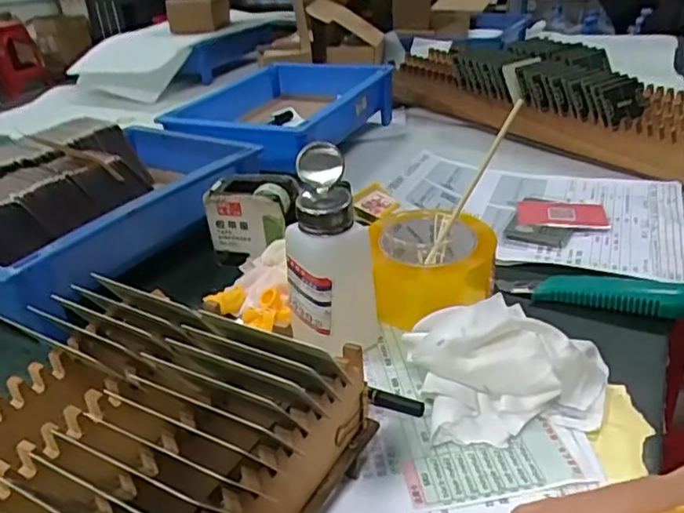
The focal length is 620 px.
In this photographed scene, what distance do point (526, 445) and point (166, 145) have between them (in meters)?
0.52

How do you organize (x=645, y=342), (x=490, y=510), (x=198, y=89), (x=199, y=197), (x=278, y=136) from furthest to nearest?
1. (x=198, y=89)
2. (x=278, y=136)
3. (x=199, y=197)
4. (x=645, y=342)
5. (x=490, y=510)

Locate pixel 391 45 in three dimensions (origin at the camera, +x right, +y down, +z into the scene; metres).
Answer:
(0.086, -0.370, 1.077)

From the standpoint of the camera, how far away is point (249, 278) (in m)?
0.57

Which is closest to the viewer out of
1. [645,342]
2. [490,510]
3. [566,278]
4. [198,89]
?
[490,510]

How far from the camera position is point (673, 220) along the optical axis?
1.987 ft

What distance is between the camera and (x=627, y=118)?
0.71 meters

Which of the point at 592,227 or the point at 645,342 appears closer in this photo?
the point at 645,342

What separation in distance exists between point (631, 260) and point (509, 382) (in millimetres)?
224

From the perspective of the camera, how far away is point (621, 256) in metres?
0.56

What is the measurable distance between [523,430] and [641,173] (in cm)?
42.5

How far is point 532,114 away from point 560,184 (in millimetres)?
99

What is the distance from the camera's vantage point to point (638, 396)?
1.384 ft

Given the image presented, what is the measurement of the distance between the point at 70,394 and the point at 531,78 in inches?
23.97

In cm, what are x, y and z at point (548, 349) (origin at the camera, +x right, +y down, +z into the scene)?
(13.6, 6.1, 40.4)

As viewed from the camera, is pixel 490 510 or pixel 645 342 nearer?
pixel 490 510

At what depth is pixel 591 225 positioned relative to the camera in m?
0.60

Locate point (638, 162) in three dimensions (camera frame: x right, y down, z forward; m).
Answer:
(0.331, -0.105, 0.688)

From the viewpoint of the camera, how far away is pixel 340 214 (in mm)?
419

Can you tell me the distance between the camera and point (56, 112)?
1138 mm

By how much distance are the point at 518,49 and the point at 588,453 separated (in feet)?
1.75

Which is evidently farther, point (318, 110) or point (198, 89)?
point (198, 89)

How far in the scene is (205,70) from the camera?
1.17 meters
